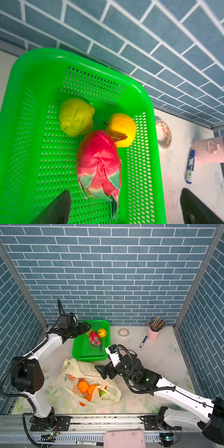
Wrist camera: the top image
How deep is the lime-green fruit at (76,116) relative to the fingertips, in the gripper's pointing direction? Around 15.0 centimetres
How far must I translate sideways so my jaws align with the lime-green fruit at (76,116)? Left 8.7 centimetres
